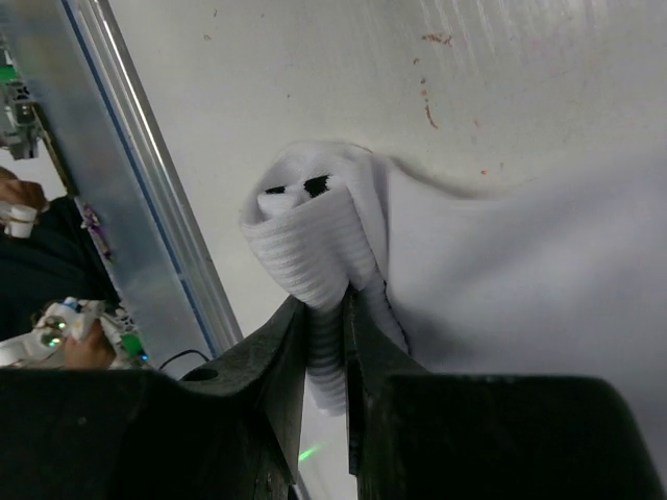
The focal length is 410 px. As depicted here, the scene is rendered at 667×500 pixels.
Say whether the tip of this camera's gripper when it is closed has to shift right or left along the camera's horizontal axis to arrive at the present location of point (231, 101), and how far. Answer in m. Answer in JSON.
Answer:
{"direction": "left", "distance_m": 0.045}

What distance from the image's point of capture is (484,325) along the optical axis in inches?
4.68

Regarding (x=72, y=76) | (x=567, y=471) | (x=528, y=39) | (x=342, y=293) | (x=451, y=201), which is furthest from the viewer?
(x=72, y=76)

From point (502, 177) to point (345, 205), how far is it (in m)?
0.048

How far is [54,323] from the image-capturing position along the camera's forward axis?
2.555 feet

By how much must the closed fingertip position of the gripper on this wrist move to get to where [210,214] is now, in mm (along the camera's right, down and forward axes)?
(-79, -40, 111)

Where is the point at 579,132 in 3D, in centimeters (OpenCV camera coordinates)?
(5.0, -2.4, 8.5)

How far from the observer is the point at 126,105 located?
0.297 m

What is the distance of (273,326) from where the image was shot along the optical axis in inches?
4.17

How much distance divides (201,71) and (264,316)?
0.465 ft

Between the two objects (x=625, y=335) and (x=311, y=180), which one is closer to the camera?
(x=625, y=335)

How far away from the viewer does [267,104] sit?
167 mm

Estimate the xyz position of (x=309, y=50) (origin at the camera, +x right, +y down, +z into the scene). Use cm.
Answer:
(-1.1, -6.6, 13.7)

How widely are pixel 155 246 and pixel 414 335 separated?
1.028 feet

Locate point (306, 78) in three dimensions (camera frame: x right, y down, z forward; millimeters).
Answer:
(-12, -59, 143)

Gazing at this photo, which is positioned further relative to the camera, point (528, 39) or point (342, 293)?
point (342, 293)

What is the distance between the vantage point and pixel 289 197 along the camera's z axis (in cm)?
13.2

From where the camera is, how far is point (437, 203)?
4.52 inches

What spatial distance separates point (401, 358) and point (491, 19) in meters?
0.077

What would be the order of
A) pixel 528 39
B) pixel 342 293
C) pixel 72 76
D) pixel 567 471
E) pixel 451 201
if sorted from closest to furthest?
1. pixel 567 471
2. pixel 528 39
3. pixel 451 201
4. pixel 342 293
5. pixel 72 76

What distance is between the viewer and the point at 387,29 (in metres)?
0.111

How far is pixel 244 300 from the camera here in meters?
0.271

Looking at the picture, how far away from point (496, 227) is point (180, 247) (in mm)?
279

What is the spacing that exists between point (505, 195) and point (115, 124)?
32.6cm

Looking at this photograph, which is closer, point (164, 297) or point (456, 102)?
point (456, 102)

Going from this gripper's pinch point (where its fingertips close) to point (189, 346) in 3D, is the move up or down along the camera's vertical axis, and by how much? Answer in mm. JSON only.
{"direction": "down", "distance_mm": 89}

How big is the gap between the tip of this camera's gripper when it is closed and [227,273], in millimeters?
144
